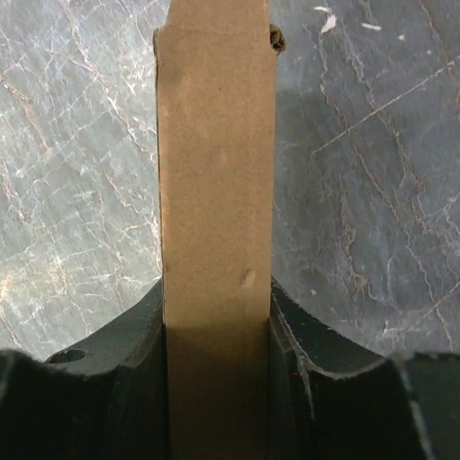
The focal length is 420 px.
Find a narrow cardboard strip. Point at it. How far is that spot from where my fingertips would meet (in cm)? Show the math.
Where the fingertips would meet: at (217, 278), depth ~ 15.0 cm
Narrow cardboard strip: at (214, 52), depth ~ 8.1 cm
Forward = object depth - fingertip depth = 8.1 - 15.0 = -6.9 cm
Right of the fingertips ~ 0.0 cm
Down from the fingertips ~ -5.2 cm
Total distance = sqrt(forward**2 + right**2 + down**2) = sqrt((-6.9)**2 + 0.0**2 + (-5.2)**2) = 8.6 cm
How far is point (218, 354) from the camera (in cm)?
9.8
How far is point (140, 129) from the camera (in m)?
0.211
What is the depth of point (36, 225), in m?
0.241
